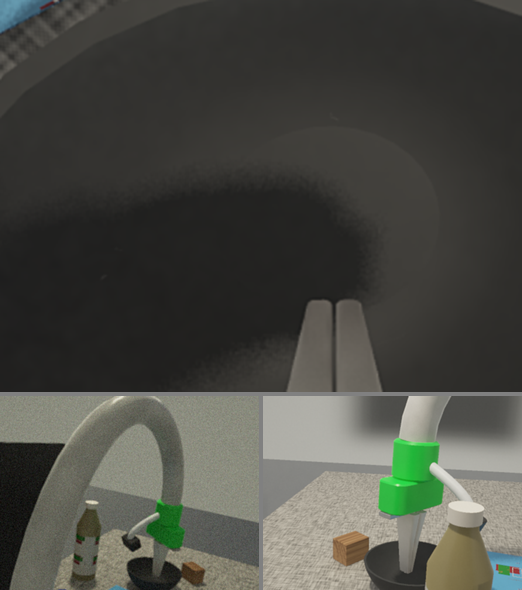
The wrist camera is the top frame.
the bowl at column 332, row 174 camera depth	13 cm
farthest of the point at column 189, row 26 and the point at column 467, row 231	the point at column 467, row 231
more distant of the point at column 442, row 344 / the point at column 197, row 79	the point at column 442, row 344
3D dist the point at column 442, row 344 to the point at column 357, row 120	7 cm
